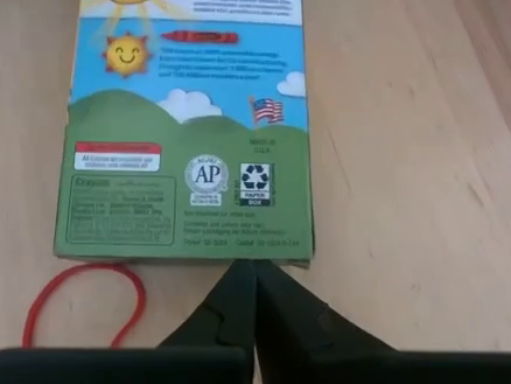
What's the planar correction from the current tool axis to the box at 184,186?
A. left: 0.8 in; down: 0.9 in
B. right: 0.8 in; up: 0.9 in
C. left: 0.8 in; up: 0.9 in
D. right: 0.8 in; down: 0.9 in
C
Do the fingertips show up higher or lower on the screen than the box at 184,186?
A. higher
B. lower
B
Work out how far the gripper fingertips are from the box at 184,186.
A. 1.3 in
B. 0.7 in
A
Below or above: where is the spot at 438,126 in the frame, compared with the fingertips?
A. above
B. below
A
